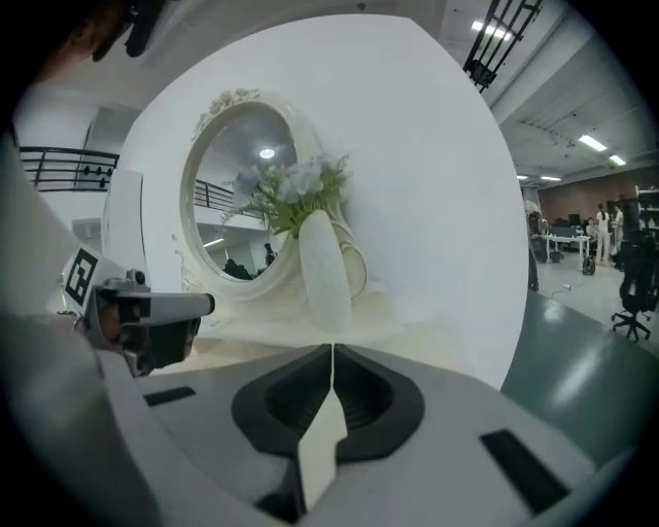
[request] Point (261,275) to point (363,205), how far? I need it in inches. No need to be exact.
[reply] 12in
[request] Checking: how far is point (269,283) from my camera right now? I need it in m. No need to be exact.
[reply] 0.37m
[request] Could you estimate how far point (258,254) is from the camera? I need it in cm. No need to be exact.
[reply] 40cm
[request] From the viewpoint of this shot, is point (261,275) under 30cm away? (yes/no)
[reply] no
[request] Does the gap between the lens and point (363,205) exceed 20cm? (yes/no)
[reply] yes
